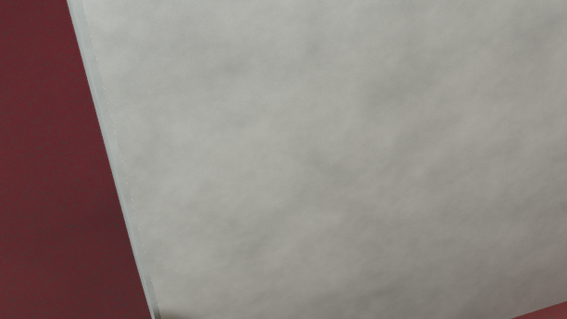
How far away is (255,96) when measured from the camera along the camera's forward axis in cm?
64.6

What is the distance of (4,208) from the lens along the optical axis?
1.129m

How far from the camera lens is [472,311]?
941 mm

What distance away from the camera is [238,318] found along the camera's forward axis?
32.19 inches

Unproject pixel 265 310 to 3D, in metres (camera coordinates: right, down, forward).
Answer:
(-0.016, 0.137, 0.822)

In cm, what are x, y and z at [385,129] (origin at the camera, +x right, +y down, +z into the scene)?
(8.0, -2.4, 71.3)

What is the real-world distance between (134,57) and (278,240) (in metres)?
0.237

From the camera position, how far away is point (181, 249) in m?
0.730

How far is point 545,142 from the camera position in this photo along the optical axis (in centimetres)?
79.0

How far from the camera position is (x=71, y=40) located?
1.369 meters

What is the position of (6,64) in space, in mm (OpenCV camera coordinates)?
(-408, -140, 1336)

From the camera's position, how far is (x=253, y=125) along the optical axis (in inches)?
26.16

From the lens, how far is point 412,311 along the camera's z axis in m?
0.904
